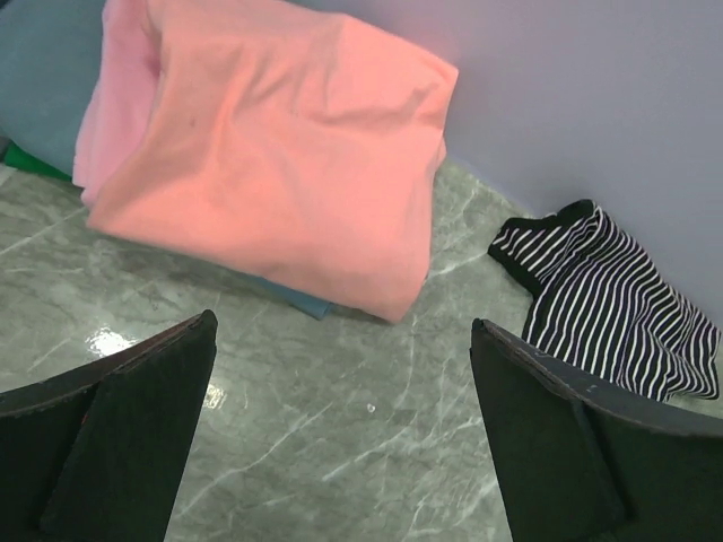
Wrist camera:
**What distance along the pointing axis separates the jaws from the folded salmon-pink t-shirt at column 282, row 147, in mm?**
That'd be 177 mm.

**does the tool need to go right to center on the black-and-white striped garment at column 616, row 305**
Yep.

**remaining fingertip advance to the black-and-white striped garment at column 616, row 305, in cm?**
18.8 cm from the fingertips.

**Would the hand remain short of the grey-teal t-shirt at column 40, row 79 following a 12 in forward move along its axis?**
Nope.

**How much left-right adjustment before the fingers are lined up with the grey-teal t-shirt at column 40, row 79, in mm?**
Probably 210 mm left.

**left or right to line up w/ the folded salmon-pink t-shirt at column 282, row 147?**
My answer: left.

